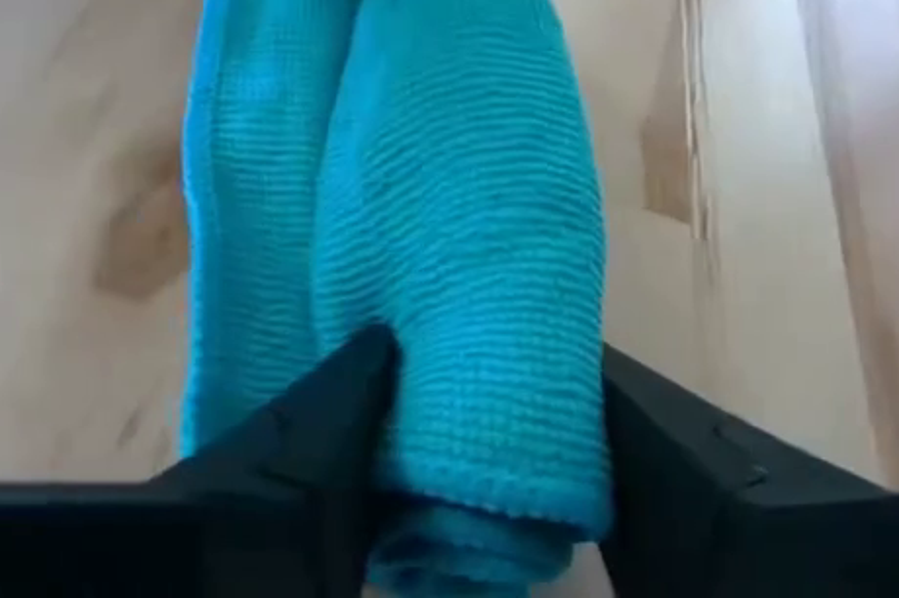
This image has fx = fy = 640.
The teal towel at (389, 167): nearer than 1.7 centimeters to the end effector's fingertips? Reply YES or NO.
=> NO
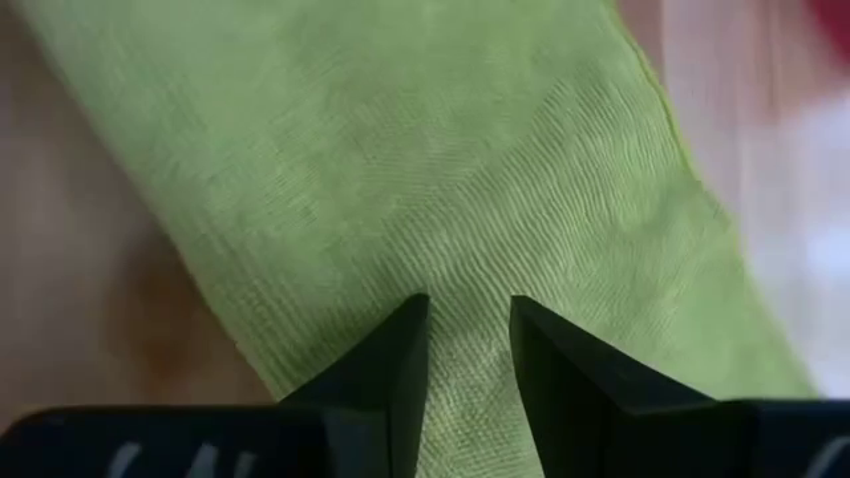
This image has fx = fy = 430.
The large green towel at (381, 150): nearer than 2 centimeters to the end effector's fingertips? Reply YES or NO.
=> NO
